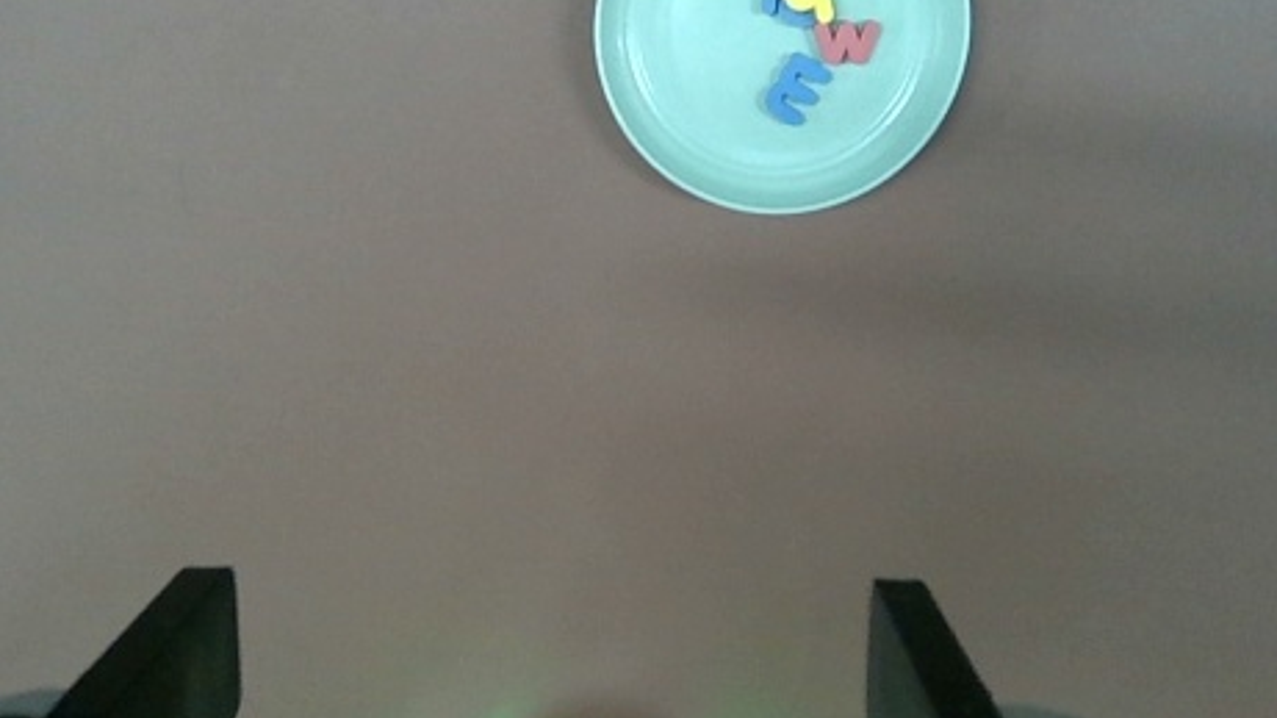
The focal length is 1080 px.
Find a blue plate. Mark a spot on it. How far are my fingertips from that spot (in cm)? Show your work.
Where the fingertips would meet: at (556, 631), depth ≈ 16.4 cm
Blue plate: at (691, 54), depth ≈ 59.9 cm
Forward = object depth - fingertip depth = 59.9 - 16.4 = 43.5 cm
Right of the fingertips ≈ 4.8 cm
Down from the fingertips ≈ -15.7 cm
Distance = sqrt(forward^2 + right^2 + down^2) = sqrt(43.5^2 + 4.8^2 + (-15.7)^2) = 46.5 cm
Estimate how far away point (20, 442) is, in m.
0.691
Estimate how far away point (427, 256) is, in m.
0.643
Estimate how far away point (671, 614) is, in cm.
69.9
